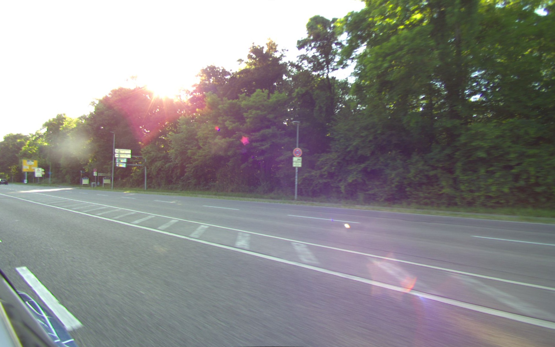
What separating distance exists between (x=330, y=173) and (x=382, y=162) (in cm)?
368

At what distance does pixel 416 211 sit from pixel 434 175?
12.6 feet

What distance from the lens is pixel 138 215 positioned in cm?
1210

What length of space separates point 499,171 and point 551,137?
3.61m

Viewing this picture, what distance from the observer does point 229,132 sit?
25.5m

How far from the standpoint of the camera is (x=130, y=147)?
4165cm

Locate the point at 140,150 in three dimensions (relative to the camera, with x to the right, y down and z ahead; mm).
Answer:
(-18907, -2998, 41157)

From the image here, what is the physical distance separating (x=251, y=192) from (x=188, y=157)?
30.1 ft

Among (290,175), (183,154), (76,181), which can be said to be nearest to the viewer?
(290,175)

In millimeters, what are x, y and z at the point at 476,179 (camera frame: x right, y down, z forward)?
(9734, 321, 13779)

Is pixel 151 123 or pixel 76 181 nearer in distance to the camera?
pixel 151 123

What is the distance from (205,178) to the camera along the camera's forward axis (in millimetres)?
31813

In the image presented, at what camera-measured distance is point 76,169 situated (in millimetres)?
63618

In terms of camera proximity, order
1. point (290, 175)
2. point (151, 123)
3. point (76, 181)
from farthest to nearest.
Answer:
point (76, 181) > point (151, 123) > point (290, 175)

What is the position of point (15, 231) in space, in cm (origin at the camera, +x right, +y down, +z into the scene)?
(-749, 167, 839)

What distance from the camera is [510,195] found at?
12.8m

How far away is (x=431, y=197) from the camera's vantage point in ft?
49.1

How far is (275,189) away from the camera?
77.5 ft

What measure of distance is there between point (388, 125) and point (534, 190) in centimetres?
767

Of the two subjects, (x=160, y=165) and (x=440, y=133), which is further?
(x=160, y=165)

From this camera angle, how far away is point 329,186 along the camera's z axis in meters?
19.9

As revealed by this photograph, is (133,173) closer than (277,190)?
No

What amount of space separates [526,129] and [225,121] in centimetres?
1844
